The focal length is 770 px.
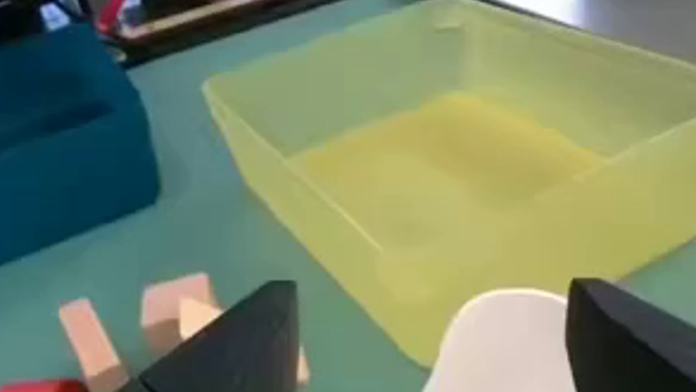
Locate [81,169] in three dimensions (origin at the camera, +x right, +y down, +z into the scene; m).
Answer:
(-0.156, -0.015, 0.461)

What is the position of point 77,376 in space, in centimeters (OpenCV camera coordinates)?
(-12.4, 8.3, 36.2)

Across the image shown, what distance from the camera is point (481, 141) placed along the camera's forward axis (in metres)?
0.474

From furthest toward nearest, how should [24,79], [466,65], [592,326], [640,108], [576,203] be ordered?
[24,79], [466,65], [640,108], [576,203], [592,326]

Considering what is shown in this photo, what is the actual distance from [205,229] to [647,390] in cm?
38.9

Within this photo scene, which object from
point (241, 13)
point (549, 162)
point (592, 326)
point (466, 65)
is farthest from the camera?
point (241, 13)

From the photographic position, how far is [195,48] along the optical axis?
75.1cm

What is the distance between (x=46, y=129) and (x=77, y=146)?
0.216m

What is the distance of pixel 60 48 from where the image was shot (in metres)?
0.664

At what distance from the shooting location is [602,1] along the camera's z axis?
10.467ft

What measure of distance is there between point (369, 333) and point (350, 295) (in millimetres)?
29

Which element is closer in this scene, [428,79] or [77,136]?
[77,136]

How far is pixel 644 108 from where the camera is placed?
0.385 metres

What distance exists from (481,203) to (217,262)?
0.475 feet

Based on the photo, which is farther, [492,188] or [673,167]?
[492,188]

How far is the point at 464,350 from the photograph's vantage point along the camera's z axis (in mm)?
221

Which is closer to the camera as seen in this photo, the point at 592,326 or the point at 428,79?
the point at 592,326

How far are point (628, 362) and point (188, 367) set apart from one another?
0.156 ft

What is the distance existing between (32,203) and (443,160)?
0.242 metres

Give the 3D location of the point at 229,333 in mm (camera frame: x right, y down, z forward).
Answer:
(-13, 15, 88)

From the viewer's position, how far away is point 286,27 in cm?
74.0

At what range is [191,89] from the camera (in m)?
0.659

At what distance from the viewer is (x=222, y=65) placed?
696 millimetres
